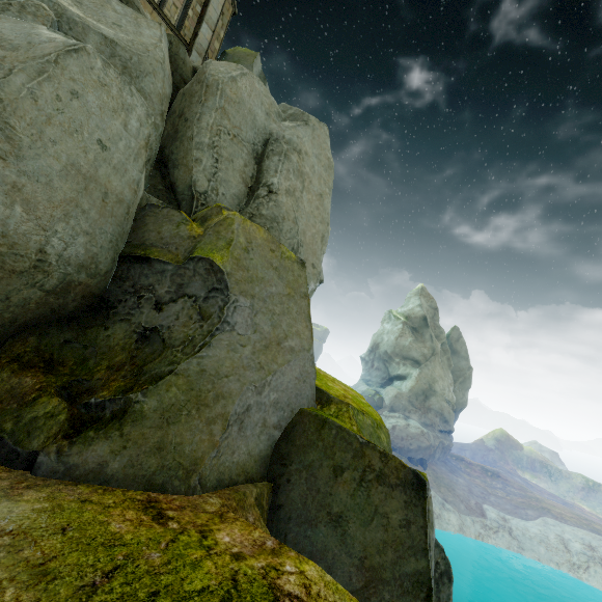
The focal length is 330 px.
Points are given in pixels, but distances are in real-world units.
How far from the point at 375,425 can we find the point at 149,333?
6.80 meters

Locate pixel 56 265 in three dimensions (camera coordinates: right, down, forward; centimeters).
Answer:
(-478, -70, 659)

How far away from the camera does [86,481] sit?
17.2ft

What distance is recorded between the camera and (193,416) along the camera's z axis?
21.1 feet

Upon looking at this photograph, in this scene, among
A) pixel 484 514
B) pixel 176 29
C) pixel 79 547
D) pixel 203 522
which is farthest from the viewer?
pixel 484 514

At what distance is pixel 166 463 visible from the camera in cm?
577

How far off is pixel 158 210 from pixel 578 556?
1903 inches

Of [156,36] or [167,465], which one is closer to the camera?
[167,465]

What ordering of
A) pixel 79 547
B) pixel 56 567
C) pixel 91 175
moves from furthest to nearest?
pixel 91 175 > pixel 79 547 > pixel 56 567

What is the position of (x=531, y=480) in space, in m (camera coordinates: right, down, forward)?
(40.82, 31.65, 57.42)

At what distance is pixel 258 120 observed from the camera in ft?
44.9

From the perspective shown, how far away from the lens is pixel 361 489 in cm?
722

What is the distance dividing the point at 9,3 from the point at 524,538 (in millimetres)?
51673

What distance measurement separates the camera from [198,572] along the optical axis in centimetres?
383

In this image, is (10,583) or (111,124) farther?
(111,124)

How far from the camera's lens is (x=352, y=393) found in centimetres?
1157

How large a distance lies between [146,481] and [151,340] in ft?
9.77

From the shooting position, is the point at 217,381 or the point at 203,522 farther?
the point at 217,381

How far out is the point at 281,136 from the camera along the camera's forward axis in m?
14.5

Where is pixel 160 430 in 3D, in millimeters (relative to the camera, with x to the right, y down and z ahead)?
(-2546, 2348, 6006)

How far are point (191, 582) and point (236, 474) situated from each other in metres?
3.06

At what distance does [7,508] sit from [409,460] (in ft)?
150

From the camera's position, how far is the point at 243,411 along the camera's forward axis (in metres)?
7.23
